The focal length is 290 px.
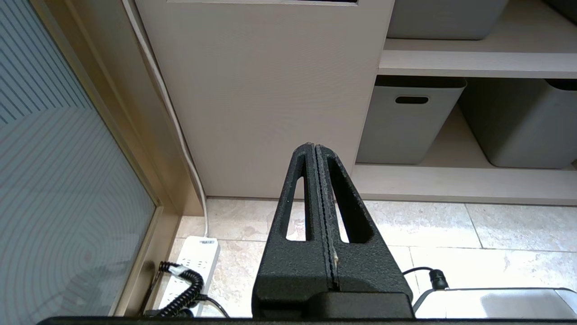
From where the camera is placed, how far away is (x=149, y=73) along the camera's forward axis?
53.0 cm

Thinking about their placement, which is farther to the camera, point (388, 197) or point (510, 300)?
point (388, 197)

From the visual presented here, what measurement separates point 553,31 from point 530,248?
0.53 m

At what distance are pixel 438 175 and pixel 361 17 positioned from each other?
2.002ft

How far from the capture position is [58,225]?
0.45 metres

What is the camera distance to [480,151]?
0.96 m

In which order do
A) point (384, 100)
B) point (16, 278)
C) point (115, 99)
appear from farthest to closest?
point (384, 100), point (115, 99), point (16, 278)

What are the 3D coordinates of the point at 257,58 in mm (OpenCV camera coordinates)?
(-55, -199, 535)

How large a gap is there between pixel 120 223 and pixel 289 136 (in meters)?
0.41

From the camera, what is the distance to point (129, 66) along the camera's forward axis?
1.689 feet

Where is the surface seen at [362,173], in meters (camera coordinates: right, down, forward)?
(0.224, 0.018, 0.893)

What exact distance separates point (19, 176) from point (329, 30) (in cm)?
49.5

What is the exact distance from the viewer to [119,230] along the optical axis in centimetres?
61.4

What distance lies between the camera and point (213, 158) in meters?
0.76

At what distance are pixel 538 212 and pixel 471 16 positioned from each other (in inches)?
24.74

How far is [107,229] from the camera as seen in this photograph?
0.58 metres

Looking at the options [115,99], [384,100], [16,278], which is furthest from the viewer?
[384,100]

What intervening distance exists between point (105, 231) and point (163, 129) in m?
0.24

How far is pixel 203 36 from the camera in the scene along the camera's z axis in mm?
510

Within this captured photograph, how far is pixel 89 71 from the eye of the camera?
1.571 feet

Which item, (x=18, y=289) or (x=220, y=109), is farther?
(x=220, y=109)

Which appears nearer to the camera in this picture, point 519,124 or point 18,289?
point 18,289

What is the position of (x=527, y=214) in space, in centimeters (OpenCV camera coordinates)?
(69.3, 13.4, 84.6)
